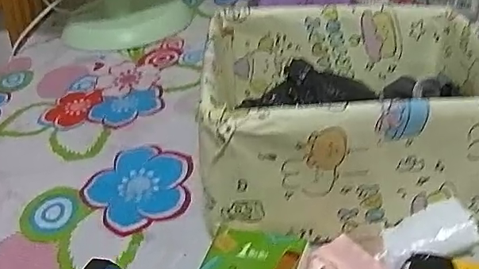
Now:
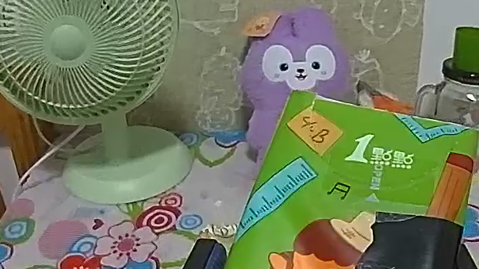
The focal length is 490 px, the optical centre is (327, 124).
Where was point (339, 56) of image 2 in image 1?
out of view
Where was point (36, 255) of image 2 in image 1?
[35, 97]
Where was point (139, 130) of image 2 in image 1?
out of view
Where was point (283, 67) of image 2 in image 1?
out of view
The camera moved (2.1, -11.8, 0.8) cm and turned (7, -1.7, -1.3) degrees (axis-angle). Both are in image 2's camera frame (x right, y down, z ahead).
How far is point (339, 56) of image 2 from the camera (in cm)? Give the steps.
Same point in image 1: out of view, so can't triangulate
Depth ≈ 62.2 cm
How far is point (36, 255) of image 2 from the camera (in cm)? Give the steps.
Same point in image 1: (35, 97)
Lens distortion: too large to triangulate
Depth ≈ 43.4 cm
